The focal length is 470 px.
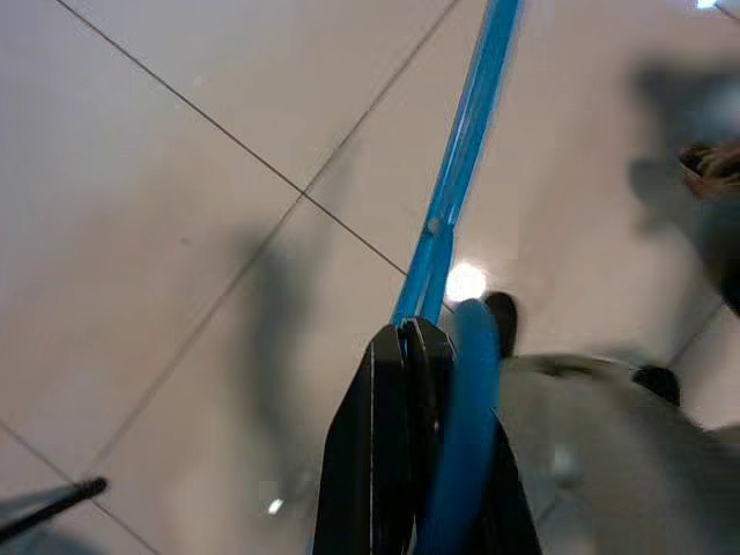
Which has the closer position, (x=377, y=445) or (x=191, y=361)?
(x=377, y=445)

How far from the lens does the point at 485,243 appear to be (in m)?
0.61

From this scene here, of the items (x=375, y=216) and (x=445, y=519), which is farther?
(x=375, y=216)

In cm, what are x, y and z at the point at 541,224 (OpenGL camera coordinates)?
(22.0, 6.4, -60.8)

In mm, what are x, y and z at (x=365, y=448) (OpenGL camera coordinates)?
(-1, -27, -72)

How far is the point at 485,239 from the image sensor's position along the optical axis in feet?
2.00

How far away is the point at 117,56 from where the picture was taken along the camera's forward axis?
674mm

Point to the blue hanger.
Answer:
(461,163)

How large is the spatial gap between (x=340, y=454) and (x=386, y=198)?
579mm

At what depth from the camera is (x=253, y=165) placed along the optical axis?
2.138 ft

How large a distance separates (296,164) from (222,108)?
13.2cm

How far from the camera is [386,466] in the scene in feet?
0.22

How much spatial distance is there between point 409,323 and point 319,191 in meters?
0.57

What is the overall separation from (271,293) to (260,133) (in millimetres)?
220

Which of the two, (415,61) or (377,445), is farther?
(415,61)

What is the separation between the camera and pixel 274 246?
0.65 meters

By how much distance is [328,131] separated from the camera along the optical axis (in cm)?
64.2

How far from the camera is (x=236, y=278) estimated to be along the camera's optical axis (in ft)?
2.17
